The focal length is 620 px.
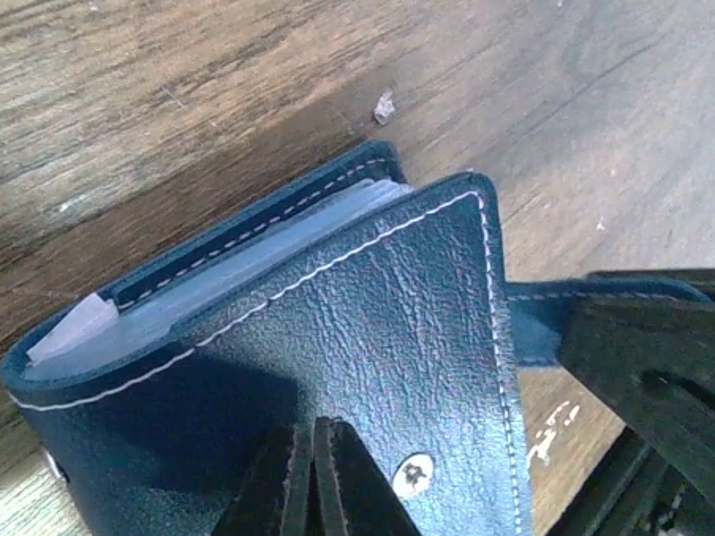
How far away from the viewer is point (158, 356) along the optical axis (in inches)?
2.96

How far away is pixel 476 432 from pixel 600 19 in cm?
11.1

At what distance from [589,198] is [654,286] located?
7.8 centimetres

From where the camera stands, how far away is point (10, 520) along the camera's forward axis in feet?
0.286

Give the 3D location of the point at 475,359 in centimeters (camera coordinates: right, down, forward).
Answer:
(2.1, 1.6, 11.4)

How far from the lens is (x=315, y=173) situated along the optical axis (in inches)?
4.18

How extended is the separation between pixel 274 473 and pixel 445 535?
6.5 centimetres

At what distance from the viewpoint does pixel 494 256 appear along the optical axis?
0.356 feet

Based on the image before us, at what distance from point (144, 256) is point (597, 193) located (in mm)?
153

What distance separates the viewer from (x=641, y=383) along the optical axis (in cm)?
11.7

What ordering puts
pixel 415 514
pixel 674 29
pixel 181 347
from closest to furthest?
pixel 181 347, pixel 415 514, pixel 674 29

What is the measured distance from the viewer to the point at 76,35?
71 mm

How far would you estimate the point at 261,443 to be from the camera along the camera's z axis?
0.090m

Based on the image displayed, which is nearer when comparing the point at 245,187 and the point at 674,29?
the point at 245,187

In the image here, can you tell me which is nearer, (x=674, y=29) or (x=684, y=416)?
(x=684, y=416)

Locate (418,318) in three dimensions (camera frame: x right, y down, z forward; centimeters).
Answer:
(1.0, 0.8, 10.3)

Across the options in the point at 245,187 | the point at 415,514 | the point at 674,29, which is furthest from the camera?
the point at 674,29

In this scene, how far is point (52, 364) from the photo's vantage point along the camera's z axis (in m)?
0.076

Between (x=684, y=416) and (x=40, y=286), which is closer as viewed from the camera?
(x=40, y=286)

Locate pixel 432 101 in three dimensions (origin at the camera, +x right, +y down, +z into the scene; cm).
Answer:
(1.5, -3.3, 12.4)

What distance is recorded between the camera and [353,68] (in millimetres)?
106

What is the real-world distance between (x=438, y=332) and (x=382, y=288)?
16mm

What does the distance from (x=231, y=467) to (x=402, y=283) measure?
0.037 m
